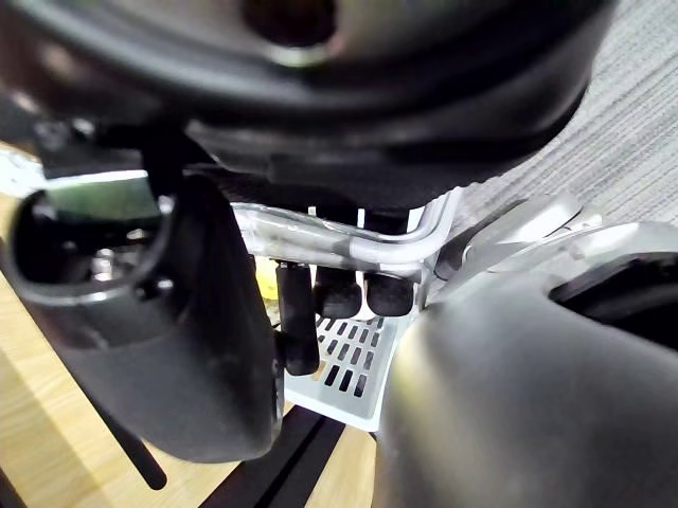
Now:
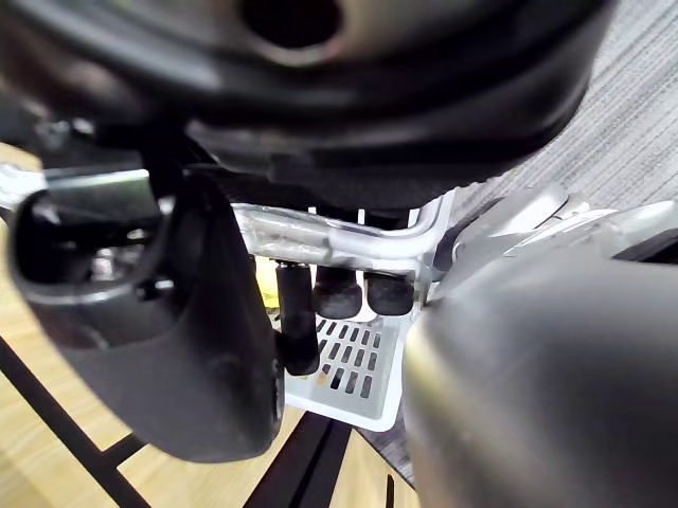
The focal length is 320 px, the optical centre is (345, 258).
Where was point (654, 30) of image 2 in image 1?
out of view
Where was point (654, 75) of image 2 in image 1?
out of view
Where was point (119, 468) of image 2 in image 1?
hidden
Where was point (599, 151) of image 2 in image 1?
[635, 160]
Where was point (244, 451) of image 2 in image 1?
on the gripper
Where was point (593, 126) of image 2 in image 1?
[632, 132]
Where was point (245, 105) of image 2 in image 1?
on the gripper
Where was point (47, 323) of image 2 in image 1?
on the gripper
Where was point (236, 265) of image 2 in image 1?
on the gripper
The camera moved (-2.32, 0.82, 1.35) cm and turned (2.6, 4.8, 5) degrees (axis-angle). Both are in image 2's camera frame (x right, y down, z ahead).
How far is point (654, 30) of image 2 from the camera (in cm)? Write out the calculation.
Match in image 1: out of view, so can't triangulate
Depth ≈ 50.0 cm
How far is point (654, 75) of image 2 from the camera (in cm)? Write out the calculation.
Match in image 1: out of view, so can't triangulate
Depth ≈ 51.2 cm
